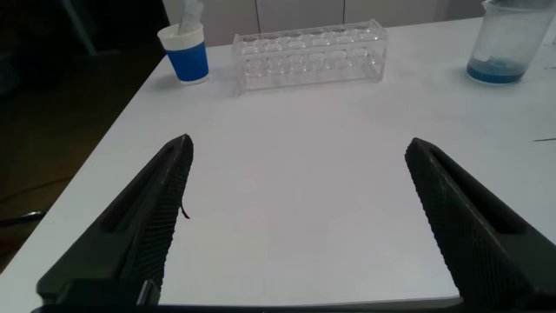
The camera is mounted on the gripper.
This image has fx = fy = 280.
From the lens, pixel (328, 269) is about 232 millimeters away.
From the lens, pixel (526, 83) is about 405 millimeters away.
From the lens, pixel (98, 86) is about 2463 millimeters away.
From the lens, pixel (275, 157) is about 344 millimeters away.
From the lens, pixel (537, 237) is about 72 millimeters away.
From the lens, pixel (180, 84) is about 525 millimeters away.
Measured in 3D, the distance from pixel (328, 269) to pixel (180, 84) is 431 millimeters.
